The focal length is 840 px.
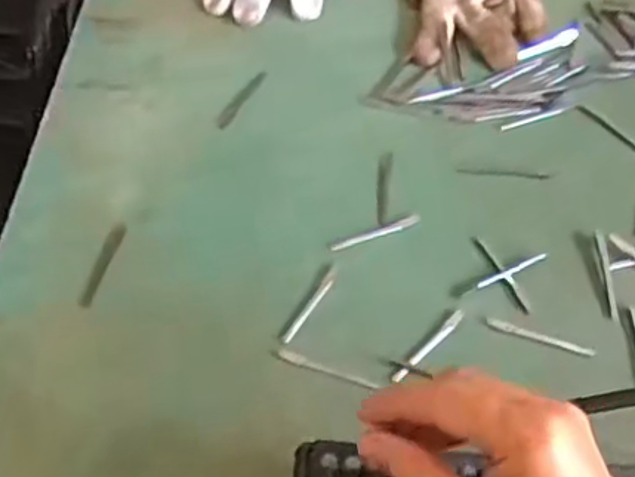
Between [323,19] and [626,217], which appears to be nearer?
[626,217]

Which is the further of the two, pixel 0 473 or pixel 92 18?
pixel 92 18

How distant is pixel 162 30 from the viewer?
0.719 m

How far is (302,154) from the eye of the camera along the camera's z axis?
2.057 ft

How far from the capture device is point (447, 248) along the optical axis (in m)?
0.571

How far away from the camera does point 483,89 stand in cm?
66.1

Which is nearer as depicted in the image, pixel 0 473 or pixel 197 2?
pixel 0 473

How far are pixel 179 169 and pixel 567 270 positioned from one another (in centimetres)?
28.5

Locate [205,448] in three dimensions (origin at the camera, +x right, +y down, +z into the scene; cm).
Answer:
(-6.5, 12.2, 48.8)

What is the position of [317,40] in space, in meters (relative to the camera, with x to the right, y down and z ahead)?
(0.000, -0.165, 0.699)

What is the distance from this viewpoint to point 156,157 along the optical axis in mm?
625

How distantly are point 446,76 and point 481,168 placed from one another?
0.098 m

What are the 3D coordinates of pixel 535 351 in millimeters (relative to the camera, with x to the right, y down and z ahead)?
(137, 71, 522)

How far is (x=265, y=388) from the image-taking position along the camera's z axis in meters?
0.508

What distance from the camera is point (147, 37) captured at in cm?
71.2

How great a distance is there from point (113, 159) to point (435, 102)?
25.0cm

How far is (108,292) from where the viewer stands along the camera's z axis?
0.550m

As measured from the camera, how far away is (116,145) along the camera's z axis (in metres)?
0.629

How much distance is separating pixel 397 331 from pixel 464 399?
202 millimetres

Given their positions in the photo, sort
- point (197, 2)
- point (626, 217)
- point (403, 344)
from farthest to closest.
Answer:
point (197, 2) > point (626, 217) > point (403, 344)

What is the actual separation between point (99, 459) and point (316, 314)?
0.512 ft

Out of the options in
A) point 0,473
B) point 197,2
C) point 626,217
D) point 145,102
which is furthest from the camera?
point 197,2

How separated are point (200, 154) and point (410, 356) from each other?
0.228 m
